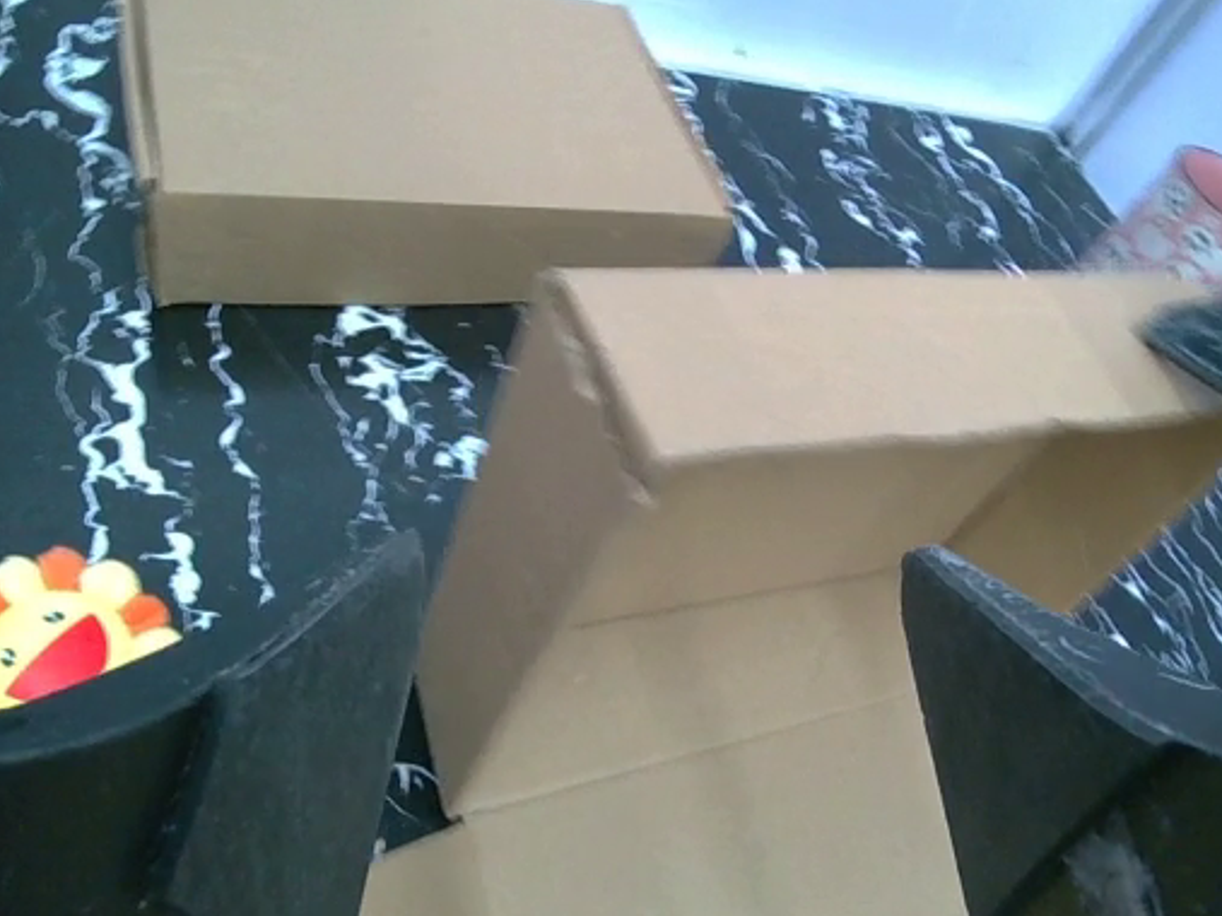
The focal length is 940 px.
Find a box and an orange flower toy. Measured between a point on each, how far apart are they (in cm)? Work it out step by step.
Box: pixel (355, 136), depth: about 40.1 cm
Orange flower toy: pixel (34, 630), depth: about 27.7 cm
Difference across the image: about 19.5 cm
Depth difference = 40.1 - 27.7 = 12.4 cm
Straight-line distance = sqrt(difference across the image^2 + depth difference^2) = sqrt(19.5^2 + 12.4^2) = 23.1 cm
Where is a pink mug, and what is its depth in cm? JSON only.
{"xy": [1213, 227], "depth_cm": 55.3}
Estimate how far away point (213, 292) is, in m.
0.392
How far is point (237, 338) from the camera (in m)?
0.393
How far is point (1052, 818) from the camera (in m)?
0.090
